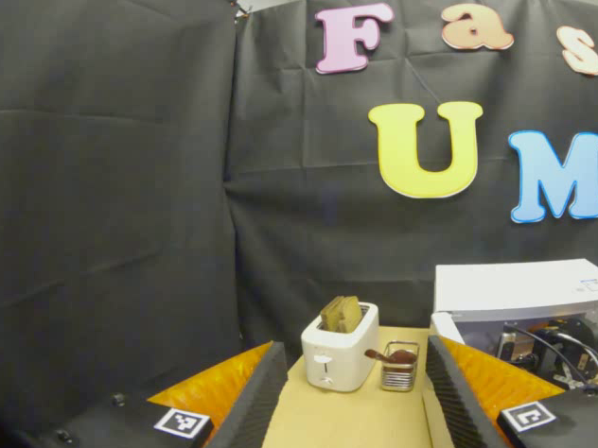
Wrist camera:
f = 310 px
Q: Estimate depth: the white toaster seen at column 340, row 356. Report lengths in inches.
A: 21.4
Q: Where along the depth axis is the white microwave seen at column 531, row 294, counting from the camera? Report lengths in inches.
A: 16.8
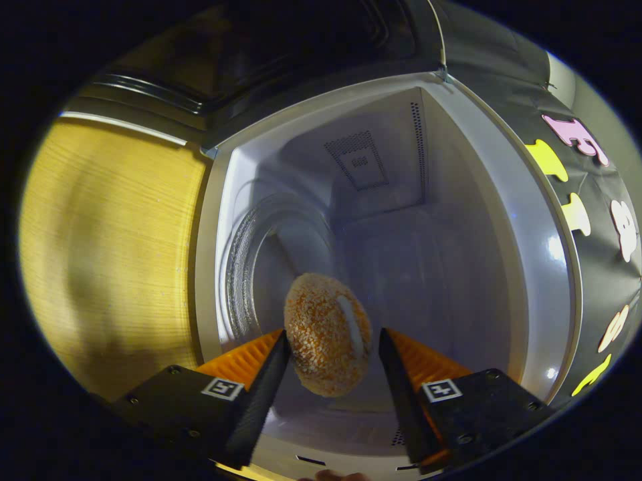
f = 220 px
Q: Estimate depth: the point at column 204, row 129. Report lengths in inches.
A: 5.7
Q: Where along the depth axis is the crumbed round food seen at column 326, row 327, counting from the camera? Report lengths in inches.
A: 4.8
